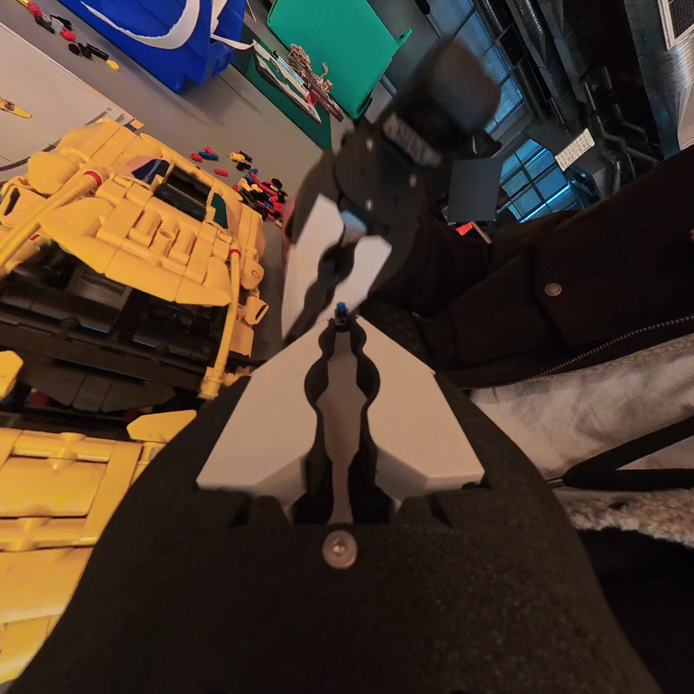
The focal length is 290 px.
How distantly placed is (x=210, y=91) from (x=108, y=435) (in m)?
0.50

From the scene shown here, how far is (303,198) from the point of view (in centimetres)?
19.6

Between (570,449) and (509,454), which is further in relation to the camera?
(570,449)

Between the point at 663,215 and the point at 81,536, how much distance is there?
42.8 cm

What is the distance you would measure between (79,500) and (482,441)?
12.3 centimetres

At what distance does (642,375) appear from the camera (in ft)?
0.84

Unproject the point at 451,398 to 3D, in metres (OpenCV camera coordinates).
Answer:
(0.031, 0.015, 0.087)

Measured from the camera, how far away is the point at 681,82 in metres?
2.71

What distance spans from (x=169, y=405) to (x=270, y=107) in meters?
0.64

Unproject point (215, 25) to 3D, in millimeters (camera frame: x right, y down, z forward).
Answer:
(-178, -435, 394)

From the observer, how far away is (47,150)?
0.630ft

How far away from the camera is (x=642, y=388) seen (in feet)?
0.83

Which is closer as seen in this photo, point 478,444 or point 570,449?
point 478,444

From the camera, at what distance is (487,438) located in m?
0.07

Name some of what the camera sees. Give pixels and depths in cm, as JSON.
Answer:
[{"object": "half-built yellow lego car", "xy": [131, 240], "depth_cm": 12.1}, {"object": "paper sheet", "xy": [37, 97], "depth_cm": 20.9}, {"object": "green box", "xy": [334, 48], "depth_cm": 99.2}, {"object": "small blue pin", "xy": [341, 308], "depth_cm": 13.8}, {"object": "blue bin", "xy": [157, 30], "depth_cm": 30.0}]

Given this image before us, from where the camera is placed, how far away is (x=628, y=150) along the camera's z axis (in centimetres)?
441.6

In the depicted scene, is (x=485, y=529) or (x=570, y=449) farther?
(x=570, y=449)

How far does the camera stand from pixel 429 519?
0.189 feet
